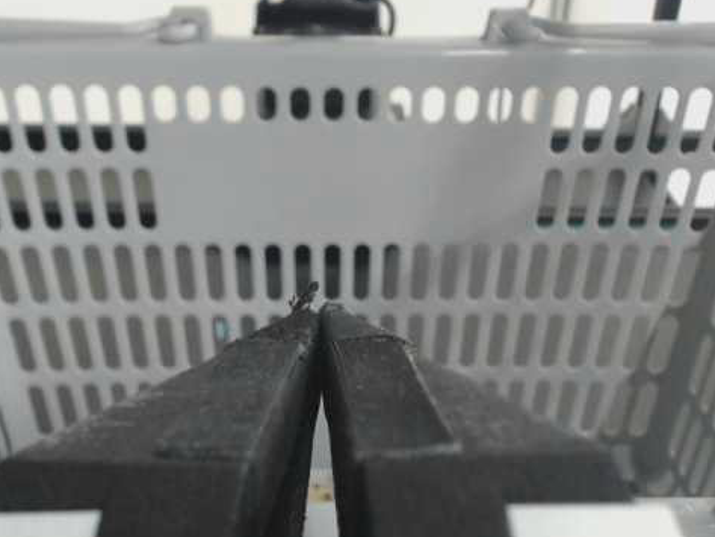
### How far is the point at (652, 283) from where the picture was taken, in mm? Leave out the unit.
540

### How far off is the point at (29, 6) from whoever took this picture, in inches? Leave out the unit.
48.7

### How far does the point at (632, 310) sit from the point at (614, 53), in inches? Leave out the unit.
6.3

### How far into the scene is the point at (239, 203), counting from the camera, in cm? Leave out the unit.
48.6

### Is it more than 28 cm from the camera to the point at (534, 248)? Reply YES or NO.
YES

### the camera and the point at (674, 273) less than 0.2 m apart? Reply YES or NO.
NO

